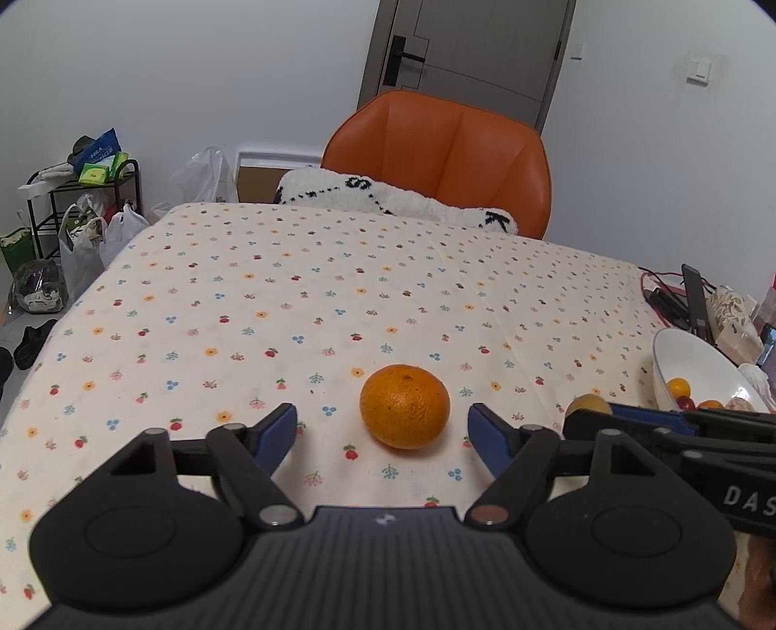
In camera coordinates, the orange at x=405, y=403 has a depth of 158 mm.
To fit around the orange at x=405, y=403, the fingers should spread 42 mm.
